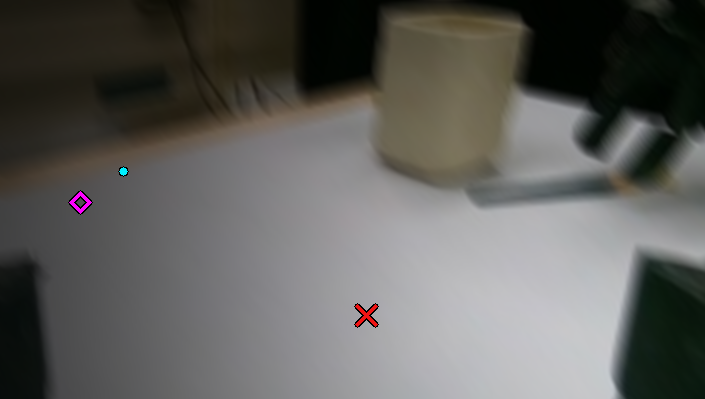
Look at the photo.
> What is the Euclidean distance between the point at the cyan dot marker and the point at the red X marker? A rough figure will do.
24 centimeters
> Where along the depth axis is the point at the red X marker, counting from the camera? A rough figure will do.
30 centimeters
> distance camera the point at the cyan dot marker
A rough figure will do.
45 centimeters
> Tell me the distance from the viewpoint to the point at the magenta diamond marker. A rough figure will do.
39 centimeters
